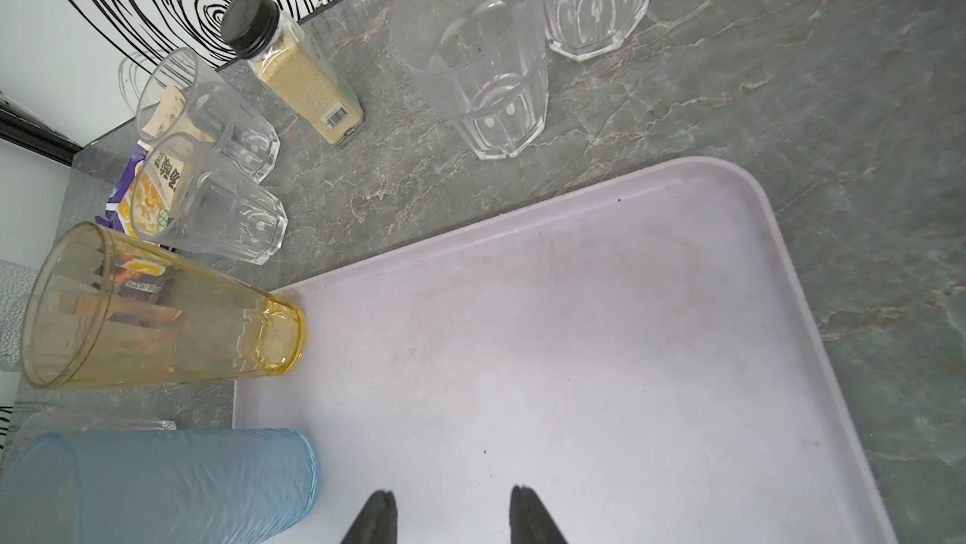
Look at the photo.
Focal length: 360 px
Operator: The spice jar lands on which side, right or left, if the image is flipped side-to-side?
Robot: right
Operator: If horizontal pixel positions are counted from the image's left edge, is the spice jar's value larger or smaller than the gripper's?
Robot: smaller
